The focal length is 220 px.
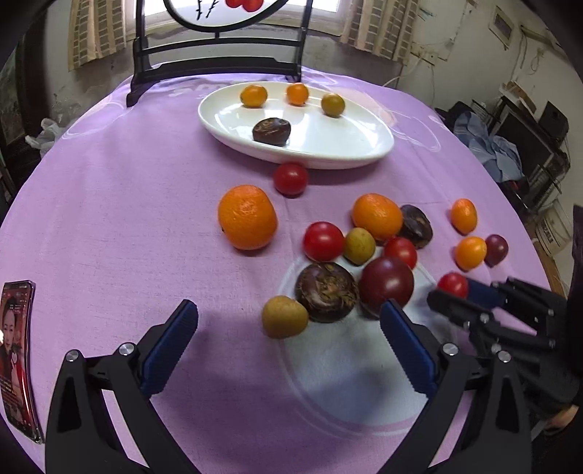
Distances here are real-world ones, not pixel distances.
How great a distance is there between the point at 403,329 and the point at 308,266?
78mm

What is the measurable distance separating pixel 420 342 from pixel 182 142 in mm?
288

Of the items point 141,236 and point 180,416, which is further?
point 141,236

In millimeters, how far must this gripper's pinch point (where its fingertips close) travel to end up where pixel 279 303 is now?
7

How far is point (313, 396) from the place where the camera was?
112 millimetres

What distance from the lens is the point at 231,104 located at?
281 millimetres

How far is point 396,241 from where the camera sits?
0.165 meters

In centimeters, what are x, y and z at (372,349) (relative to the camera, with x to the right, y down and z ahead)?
(5.9, 7.6, 13.4)

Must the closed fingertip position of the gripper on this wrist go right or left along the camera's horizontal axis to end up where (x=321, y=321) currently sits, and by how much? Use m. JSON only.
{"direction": "right", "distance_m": 0.022}

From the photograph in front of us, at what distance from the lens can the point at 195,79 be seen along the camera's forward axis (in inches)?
14.23

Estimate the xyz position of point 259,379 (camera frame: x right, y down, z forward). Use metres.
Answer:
(-0.017, 0.083, 0.115)

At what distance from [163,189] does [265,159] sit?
0.102 m

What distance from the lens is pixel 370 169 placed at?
9.97 inches

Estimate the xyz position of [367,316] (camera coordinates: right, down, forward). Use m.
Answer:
(0.057, 0.055, 0.149)

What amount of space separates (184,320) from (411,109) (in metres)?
0.618

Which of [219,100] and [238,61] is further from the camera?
[238,61]

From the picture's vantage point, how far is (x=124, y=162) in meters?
0.199

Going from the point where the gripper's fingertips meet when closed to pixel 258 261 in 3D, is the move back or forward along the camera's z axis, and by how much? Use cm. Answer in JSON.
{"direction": "forward", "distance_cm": 3.1}

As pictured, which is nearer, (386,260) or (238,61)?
(386,260)

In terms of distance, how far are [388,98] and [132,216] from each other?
58.4 cm

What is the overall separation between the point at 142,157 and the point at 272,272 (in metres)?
0.205

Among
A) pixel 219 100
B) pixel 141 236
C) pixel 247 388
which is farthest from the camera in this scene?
pixel 219 100

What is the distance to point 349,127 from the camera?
0.303m

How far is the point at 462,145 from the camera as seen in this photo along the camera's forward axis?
400 mm

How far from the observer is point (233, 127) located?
0.831ft

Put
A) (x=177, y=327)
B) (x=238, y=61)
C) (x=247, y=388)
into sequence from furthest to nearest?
(x=238, y=61) → (x=247, y=388) → (x=177, y=327)

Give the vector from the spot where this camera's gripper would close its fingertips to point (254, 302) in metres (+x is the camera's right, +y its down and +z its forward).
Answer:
(-0.022, 0.006, 0.013)
